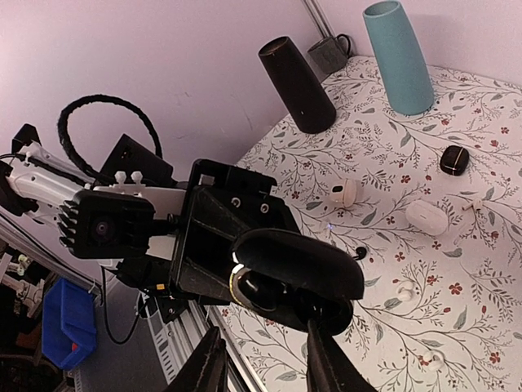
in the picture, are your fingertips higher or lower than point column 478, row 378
Higher
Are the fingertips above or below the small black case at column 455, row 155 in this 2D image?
Below
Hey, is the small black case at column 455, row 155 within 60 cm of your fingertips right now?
Yep
